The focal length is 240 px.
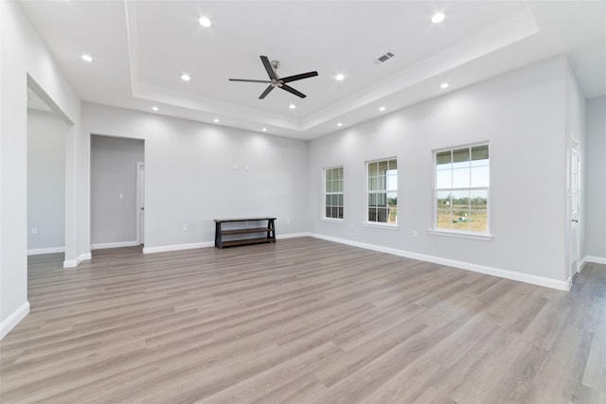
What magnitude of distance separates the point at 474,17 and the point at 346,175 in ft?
13.0

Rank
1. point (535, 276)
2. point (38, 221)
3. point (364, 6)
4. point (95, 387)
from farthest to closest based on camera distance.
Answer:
point (38, 221) > point (535, 276) > point (364, 6) > point (95, 387)

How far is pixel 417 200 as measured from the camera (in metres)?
4.70

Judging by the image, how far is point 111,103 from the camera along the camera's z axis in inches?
187

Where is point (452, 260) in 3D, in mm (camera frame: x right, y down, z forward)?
(2588, 1019, 4133)

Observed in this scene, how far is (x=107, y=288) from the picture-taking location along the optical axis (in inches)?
122

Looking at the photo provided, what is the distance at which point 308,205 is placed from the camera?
25.4 feet

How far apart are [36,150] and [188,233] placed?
11.3ft

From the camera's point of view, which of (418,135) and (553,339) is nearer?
(553,339)

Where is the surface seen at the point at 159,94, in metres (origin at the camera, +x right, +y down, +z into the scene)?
(-2.84, -2.14, 4.71)

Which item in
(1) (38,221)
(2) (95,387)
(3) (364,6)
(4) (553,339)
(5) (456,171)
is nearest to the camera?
(2) (95,387)

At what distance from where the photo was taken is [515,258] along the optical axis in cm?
346

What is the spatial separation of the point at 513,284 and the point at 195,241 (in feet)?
19.8

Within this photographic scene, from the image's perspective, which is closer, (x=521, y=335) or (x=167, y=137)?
(x=521, y=335)

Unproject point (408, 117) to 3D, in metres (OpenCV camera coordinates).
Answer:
(2.16, -1.72, 4.86)

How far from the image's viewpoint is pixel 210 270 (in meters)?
3.94

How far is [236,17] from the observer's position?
2.87 m

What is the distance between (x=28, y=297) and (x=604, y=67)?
8.08 m

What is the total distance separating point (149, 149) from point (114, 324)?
4118 mm

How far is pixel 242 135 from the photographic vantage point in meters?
6.49

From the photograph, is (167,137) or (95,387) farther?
(167,137)

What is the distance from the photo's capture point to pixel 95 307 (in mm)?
2568

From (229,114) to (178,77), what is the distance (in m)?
1.37
